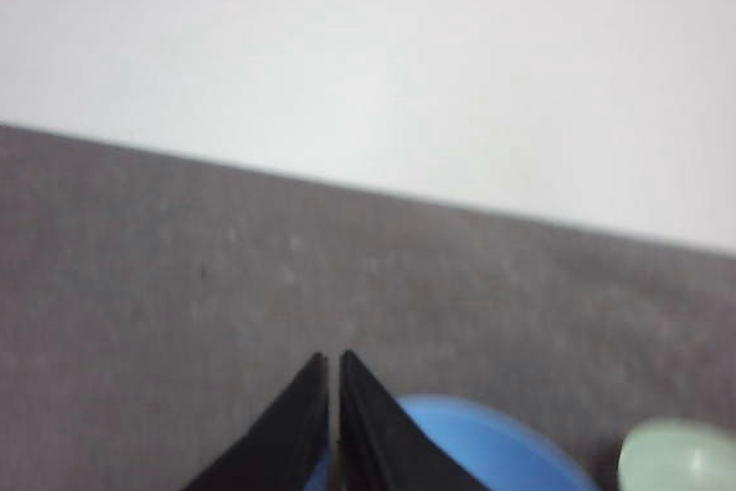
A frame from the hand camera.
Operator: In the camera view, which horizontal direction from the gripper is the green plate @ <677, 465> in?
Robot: right
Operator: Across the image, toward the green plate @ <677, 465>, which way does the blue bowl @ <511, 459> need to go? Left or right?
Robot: right
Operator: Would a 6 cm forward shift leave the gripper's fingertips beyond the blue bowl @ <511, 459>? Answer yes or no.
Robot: no
